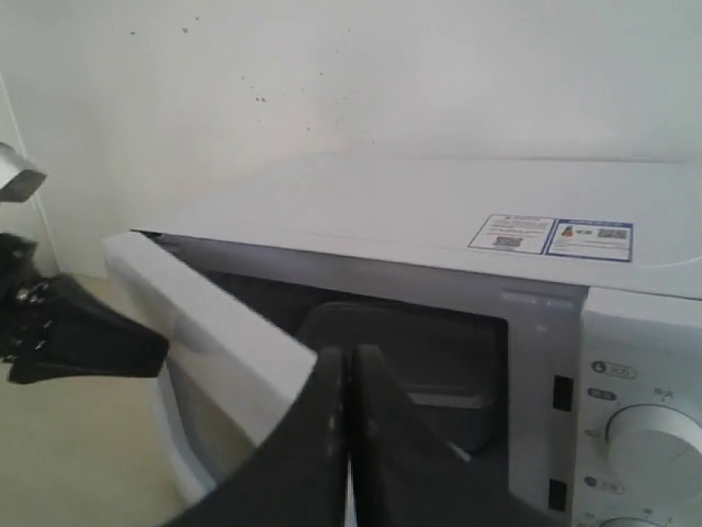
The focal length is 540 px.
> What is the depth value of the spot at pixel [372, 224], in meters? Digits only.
0.398
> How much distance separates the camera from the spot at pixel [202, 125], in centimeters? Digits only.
74.6
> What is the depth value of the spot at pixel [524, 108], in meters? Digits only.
0.539
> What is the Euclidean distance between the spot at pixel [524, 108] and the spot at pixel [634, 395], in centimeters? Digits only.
34.7
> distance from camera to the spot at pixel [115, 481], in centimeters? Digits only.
52.3
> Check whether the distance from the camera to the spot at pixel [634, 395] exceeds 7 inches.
yes
